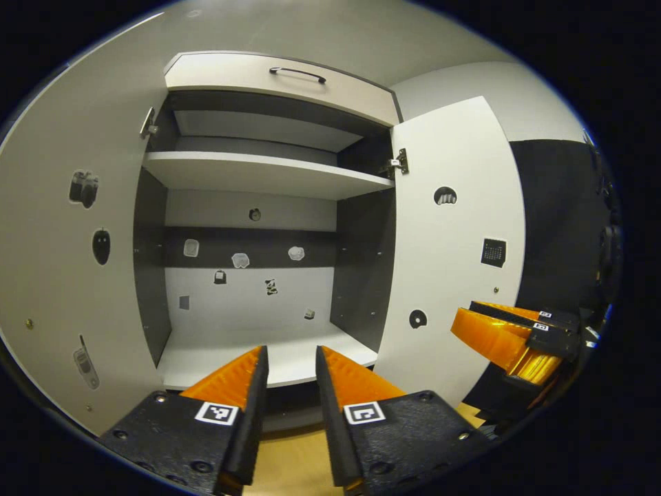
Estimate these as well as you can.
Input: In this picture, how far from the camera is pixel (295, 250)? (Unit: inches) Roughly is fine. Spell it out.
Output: Twenty-three inches.
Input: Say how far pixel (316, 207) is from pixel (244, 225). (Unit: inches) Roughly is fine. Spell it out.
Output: Eight inches.
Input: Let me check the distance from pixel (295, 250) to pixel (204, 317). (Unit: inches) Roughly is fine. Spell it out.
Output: Thirteen inches.
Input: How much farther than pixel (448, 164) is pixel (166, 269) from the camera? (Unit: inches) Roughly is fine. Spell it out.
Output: Five inches.
